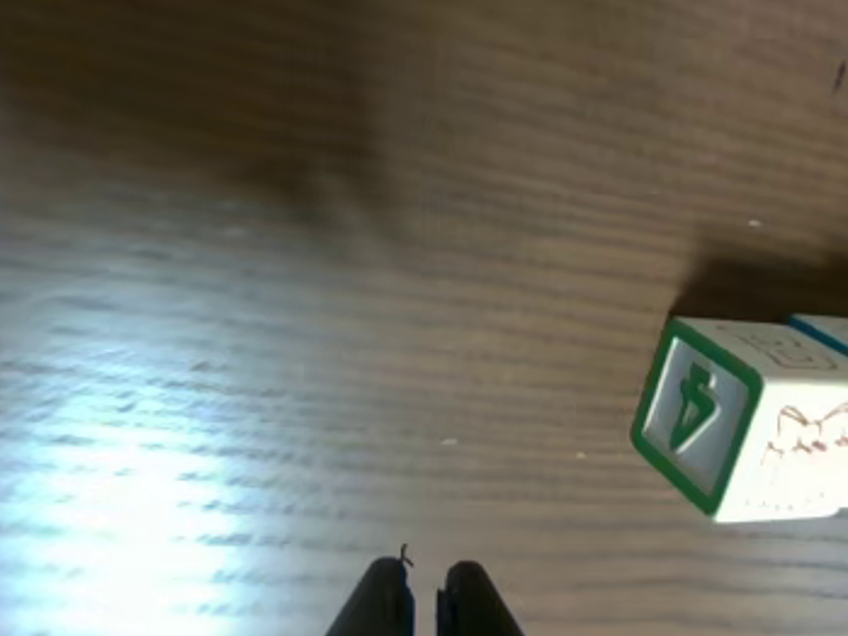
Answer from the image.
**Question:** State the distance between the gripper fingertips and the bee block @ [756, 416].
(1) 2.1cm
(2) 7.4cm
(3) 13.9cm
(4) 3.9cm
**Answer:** (2) 7.4cm

